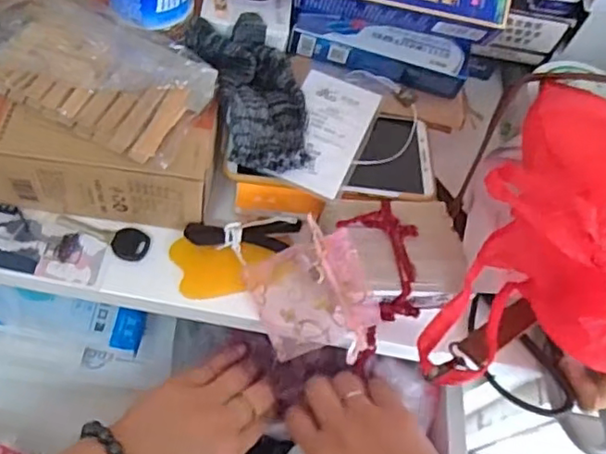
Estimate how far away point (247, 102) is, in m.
0.418
